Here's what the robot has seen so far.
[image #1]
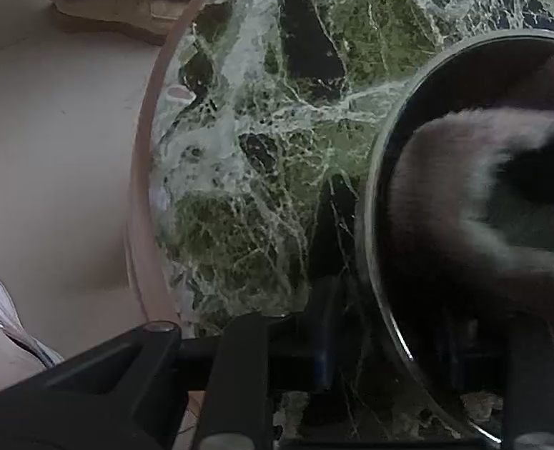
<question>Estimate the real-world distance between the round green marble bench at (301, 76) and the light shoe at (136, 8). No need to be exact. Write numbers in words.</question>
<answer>five hundred thirty millimetres</answer>
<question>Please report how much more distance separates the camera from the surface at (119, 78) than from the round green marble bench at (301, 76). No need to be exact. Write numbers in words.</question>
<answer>four hundred eighty-two millimetres</answer>
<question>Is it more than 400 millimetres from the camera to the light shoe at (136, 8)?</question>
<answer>yes</answer>
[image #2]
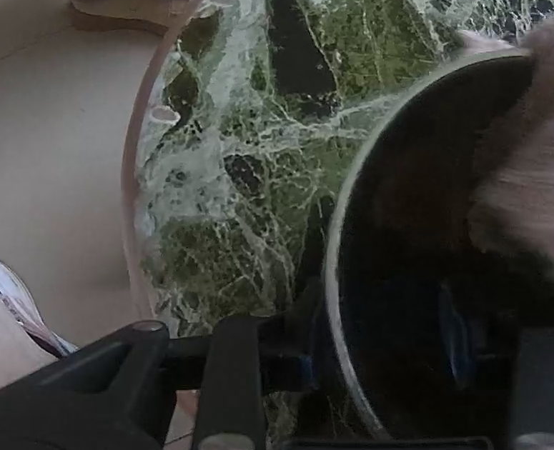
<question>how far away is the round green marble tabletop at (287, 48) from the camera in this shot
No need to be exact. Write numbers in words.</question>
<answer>one hundred ninety-one millimetres</answer>
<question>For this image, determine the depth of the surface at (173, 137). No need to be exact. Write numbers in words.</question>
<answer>one hundred eighty-one millimetres</answer>
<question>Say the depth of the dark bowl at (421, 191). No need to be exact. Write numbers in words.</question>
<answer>one hundred twenty-nine millimetres</answer>
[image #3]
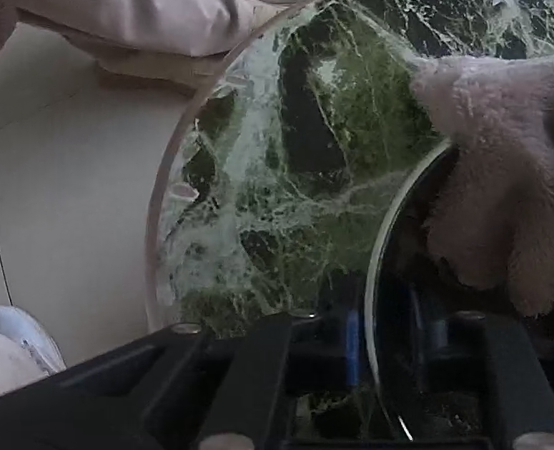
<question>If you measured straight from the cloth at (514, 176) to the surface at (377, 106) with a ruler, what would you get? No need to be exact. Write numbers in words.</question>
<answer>eighty-six millimetres</answer>
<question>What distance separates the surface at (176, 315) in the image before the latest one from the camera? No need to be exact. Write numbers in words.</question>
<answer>one hundred sixty-eight millimetres</answer>
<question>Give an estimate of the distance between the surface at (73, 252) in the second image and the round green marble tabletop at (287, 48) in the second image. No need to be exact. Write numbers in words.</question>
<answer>five hundred seventeen millimetres</answer>
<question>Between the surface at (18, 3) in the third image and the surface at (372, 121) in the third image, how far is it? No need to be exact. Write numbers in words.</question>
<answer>three hundred seventy-three millimetres</answer>
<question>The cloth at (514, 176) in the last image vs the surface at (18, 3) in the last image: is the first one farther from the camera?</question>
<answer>no</answer>
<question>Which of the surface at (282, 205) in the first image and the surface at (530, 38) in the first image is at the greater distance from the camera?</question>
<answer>the surface at (282, 205) in the first image</answer>
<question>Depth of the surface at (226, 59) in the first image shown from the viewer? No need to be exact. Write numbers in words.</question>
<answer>one hundred ninety-one millimetres</answer>
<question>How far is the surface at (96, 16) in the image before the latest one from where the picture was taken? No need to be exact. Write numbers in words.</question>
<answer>six hundred ninety-six millimetres</answer>
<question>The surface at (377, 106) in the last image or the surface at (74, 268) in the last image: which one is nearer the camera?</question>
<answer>the surface at (377, 106) in the last image</answer>
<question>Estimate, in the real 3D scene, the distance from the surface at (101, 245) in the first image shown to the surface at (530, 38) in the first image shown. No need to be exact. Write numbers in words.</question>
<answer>five hundred seventy-five millimetres</answer>
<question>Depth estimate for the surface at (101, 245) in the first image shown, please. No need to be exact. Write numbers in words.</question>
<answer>six hundred twenty-four millimetres</answer>
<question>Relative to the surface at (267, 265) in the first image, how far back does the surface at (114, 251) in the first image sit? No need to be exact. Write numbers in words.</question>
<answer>four hundred forty-nine millimetres</answer>
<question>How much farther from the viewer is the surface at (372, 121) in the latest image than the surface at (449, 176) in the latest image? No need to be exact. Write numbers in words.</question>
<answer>sixty-two millimetres</answer>
